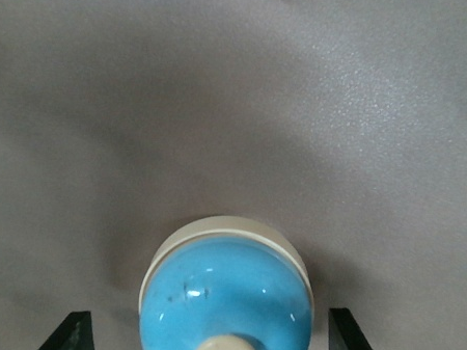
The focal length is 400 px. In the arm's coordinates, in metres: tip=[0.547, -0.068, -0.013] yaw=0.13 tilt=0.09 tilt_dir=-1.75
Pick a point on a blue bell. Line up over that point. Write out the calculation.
Blue bell: at (221, 315)
Spot straight below the gripper: (210, 317)
Offset right in the picture ≈ 0.007 m
Offset up in the picture ≈ 0.026 m
Picture right, in the arm's axes = (cos(yaw), sin(yaw)) = (cos(0.13), sin(0.13)) = (0.992, 0.130)
Picture up, in the arm's axes = (-sin(yaw), cos(yaw)) = (-0.130, 0.992)
Move = offset right * picture right + offset up * picture up = 0.007 * (0.992, 0.130) + 0.026 * (-0.130, 0.992) = (0.004, 0.027) m
Goal = tip + move = (0.547, -0.068) + (0.004, 0.027) = (0.551, -0.041) m
Length of the move = sqrt(0.004^2 + 0.027^2) = 0.027 m
Lined up before the move (within 0.02 m)? 0.027 >= 0.02, so no
